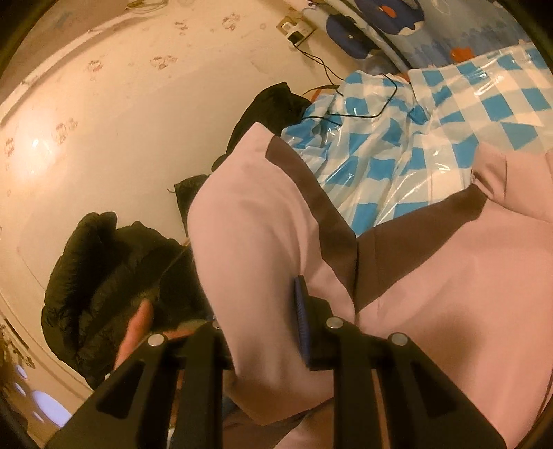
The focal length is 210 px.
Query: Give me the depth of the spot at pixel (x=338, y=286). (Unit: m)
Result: 0.156 m
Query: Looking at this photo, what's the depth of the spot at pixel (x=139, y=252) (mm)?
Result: 299 mm
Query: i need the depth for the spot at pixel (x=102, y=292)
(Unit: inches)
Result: 9.5 in
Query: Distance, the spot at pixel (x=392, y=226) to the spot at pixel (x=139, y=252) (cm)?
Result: 36.5 cm
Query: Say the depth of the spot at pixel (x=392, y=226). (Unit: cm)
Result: 20.5 cm
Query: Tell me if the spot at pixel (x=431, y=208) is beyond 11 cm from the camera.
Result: Yes
